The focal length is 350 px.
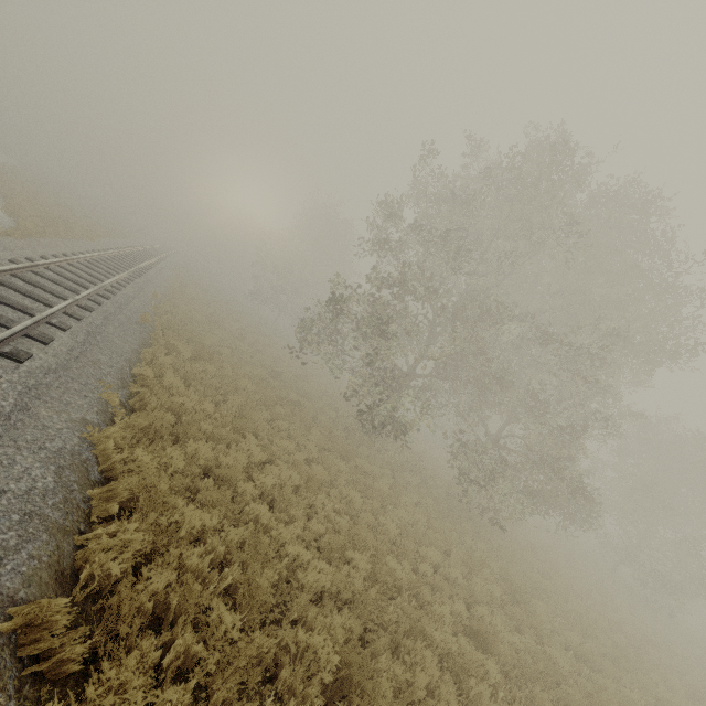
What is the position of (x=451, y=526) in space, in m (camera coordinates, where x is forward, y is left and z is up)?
(12.49, -3.49, -6.15)

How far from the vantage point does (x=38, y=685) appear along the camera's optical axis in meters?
3.13

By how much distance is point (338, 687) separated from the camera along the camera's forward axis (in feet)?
16.2

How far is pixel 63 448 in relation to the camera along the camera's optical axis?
5227 millimetres

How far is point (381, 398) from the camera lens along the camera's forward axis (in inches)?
600

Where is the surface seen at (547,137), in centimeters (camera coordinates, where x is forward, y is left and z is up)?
(1563, -862, 955)

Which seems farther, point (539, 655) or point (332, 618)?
point (539, 655)

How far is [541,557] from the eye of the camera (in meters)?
17.0

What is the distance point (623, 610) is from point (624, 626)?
222cm

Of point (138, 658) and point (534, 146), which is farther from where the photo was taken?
point (534, 146)

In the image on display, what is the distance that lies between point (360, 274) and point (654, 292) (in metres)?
33.1

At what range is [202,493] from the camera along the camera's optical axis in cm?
636

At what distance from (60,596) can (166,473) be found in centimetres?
261

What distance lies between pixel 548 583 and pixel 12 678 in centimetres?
1548

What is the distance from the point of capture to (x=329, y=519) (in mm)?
8695

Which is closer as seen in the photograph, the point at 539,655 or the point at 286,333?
the point at 539,655

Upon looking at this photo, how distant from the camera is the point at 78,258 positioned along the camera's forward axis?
1514 cm

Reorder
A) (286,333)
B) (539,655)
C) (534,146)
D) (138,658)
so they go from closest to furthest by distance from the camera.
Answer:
1. (138,658)
2. (539,655)
3. (534,146)
4. (286,333)

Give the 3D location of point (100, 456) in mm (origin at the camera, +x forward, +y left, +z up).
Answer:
(5727, 4089, -1673)

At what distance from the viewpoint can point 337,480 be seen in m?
11.2

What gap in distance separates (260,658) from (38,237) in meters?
20.2

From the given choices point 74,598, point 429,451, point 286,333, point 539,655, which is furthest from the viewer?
point 286,333
